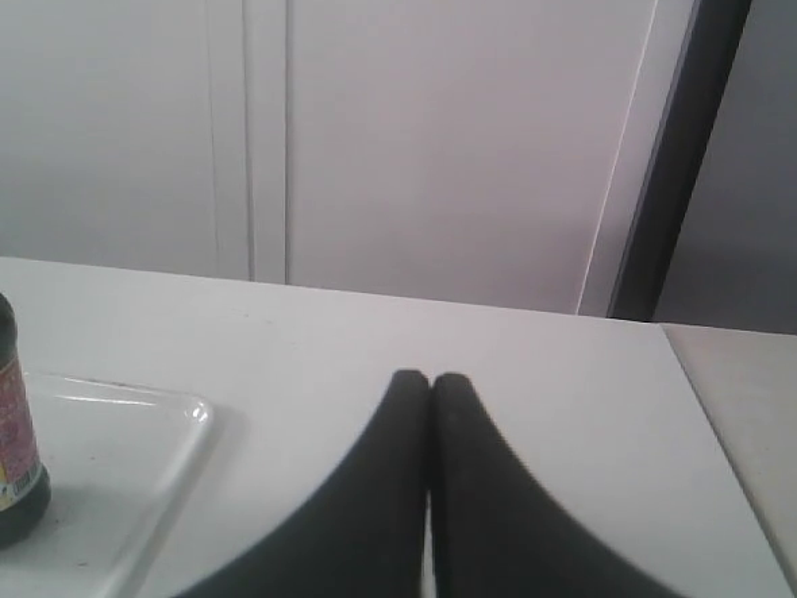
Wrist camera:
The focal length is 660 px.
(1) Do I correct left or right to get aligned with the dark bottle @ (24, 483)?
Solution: Left
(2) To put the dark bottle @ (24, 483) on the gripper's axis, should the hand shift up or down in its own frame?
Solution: Down
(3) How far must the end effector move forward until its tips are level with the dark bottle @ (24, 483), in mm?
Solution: 245 mm
